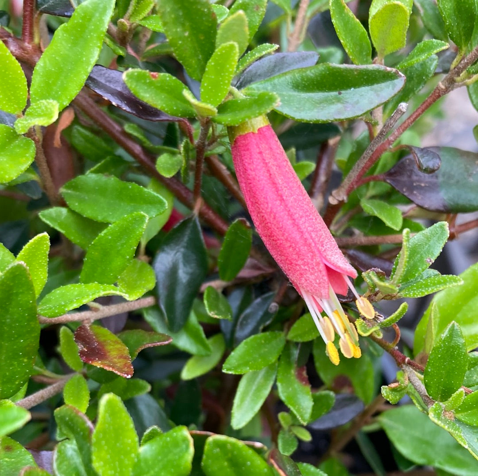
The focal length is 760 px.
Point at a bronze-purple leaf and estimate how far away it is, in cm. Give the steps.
Position in the image: (123, 95)
Edges: (90, 73), (183, 122)
Size in pixels = sqrt((183 - 90)**2 + (122 - 73)**2) = 105 px
Actual size ~ 1.6 cm
Depth = focal length * actual size / size in pixels = 760 * 1.6 / 105 = 11.6 cm
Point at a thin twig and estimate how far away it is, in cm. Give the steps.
Position in the image: (100, 312)
Edges: (40, 322), (155, 302)
Size in pixels = sqrt((155 - 40)**2 + (322 - 302)**2) = 117 px
Actual size ~ 1.9 cm
Depth = focal length * actual size / size in pixels = 760 * 1.9 / 117 = 12.3 cm
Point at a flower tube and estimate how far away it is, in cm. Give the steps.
Position in the image: (295, 233)
Edges: (242, 124), (356, 357)
Size in pixels = sqrt((356 - 242)**2 + (357 - 124)**2) = 259 px
Actual size ~ 3.9 cm
Depth = focal length * actual size / size in pixels = 760 * 3.9 / 259 = 11.4 cm
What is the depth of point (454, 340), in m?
0.109
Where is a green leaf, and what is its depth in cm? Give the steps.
Position in the image: (332, 90)
Edges: (247, 93), (403, 84)
Size in pixels = sqrt((403 - 247)**2 + (93 - 84)**2) = 156 px
Actual size ~ 2.3 cm
Depth = focal length * actual size / size in pixels = 760 * 2.3 / 156 = 11.2 cm
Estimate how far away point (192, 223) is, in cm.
14.0
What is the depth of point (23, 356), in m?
0.108
